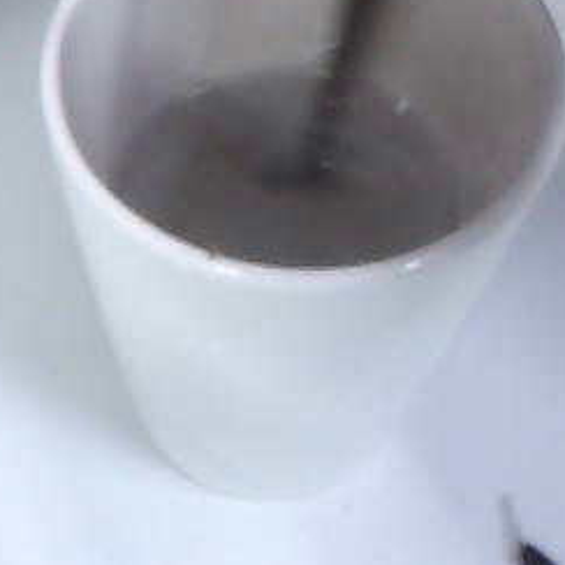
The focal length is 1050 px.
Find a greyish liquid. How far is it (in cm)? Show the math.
Pixel: (204, 172)
Endpoints: (119, 169), (452, 169)
Apparent size = 452 − 119 = 333 px
Actual size ≈ 6.7 cm
Depth = focal length × actual size ÷ apparent size = 1050 × 6.7 ÷ 333 = 21.1 cm
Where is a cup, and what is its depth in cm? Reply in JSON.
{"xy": [272, 373], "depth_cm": 17.5}
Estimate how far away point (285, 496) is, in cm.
24.8
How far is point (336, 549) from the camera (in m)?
0.245
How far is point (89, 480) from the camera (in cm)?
25.4
